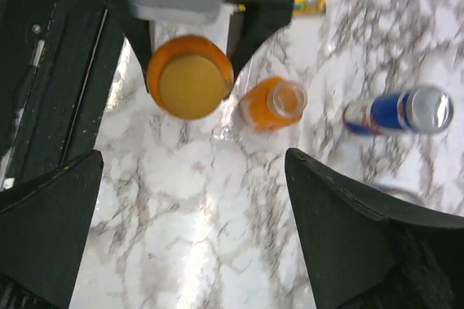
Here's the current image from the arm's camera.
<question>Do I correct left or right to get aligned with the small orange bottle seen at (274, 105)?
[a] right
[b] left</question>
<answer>a</answer>
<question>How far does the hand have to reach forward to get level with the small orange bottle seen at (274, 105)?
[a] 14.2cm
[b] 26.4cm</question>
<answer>a</answer>
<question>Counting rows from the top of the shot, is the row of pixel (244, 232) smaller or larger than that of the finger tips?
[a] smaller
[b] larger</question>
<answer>b</answer>
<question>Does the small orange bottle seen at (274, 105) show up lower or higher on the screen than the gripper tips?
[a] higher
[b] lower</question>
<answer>a</answer>
